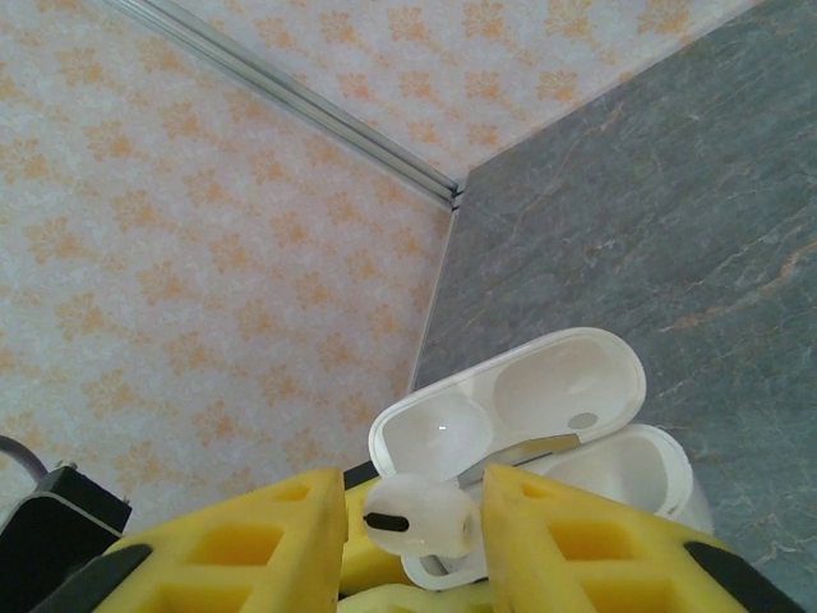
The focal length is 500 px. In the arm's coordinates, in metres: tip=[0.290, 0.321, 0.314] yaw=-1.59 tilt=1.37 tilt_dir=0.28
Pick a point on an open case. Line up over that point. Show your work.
Open case: pixel (613, 465)
Where the gripper would land: (415, 490)
Gap right in the image ≈ 0.025 m
Gap up in the image ≈ 0.003 m
Image right, in the arm's axes = (cos(yaw), sin(yaw)) = (cos(-1.59), sin(-1.59)) = (-0.019, -1.000)
Image up, in the arm's axes = (-sin(yaw), cos(yaw)) = (1.000, -0.019)
Move = gap right × image right + gap up × image up = 0.025 × (-0.019, -1.000) + 0.003 × (1.000, -0.019) = (0.003, -0.025) m
Goal = tip + move = (0.290, 0.321) + (0.003, -0.025) = (0.293, 0.296) m
Distance to move = √(0.003² + (-0.025)²) = 0.025 m
Lined up before the move (within 0.02 m)? 0.025 ≥ 0.02, so no
